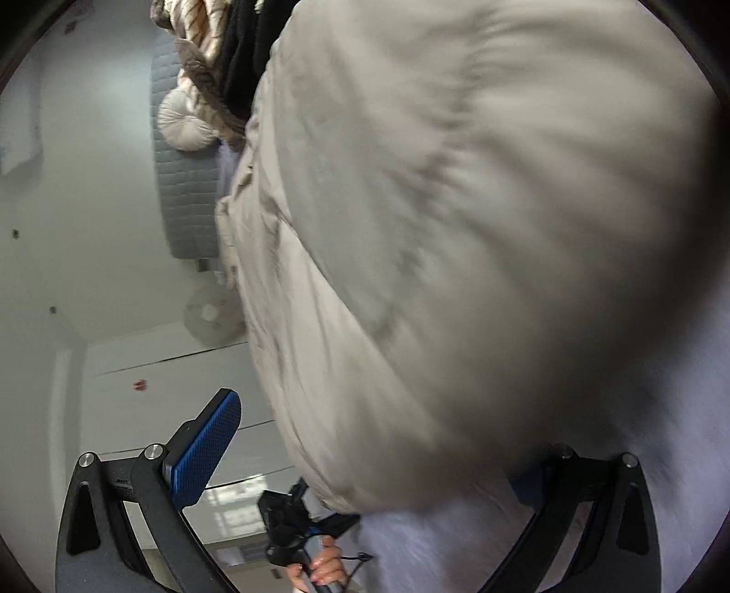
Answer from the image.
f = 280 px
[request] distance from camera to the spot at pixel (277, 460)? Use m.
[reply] 1.66
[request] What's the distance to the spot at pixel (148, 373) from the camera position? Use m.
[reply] 1.73
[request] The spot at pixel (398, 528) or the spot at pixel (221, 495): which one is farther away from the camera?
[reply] spot at pixel (221, 495)
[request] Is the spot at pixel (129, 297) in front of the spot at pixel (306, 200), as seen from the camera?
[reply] no
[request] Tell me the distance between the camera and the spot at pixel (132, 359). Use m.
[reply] 1.74
